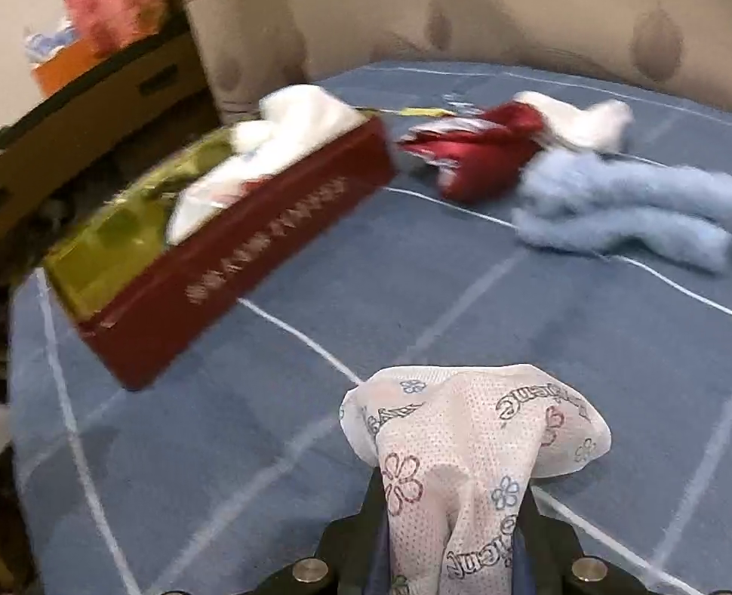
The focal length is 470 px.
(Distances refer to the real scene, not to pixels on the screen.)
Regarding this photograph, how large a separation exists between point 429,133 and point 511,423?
214 millimetres

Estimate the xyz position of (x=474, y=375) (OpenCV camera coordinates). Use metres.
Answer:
(0.029, 0.021, 0.121)

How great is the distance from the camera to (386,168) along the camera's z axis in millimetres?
316

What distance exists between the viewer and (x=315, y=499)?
150 mm

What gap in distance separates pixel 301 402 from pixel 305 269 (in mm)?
96

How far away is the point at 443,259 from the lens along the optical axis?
0.236 meters

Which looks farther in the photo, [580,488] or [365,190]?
[365,190]

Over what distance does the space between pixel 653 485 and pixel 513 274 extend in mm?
119

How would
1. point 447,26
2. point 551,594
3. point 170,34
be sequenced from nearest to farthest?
point 551,594, point 447,26, point 170,34

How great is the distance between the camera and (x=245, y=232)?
0.828 feet

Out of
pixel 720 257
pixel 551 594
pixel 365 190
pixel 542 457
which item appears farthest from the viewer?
pixel 365 190

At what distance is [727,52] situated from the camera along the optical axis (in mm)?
284

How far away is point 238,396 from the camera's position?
200 millimetres

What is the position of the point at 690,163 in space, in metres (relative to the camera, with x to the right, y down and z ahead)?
(0.218, -0.103, 0.257)

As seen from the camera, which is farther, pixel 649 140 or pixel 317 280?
pixel 649 140

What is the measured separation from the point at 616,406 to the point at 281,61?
0.851 meters

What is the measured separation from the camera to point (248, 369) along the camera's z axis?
212mm

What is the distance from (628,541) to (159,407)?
210 millimetres

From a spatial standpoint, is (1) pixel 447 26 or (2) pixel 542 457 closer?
(2) pixel 542 457

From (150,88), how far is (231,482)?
0.933 metres

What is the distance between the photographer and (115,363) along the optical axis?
0.215 meters

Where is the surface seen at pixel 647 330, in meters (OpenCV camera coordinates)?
(0.114, 0.011, 0.166)

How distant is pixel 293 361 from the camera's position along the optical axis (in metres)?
0.208
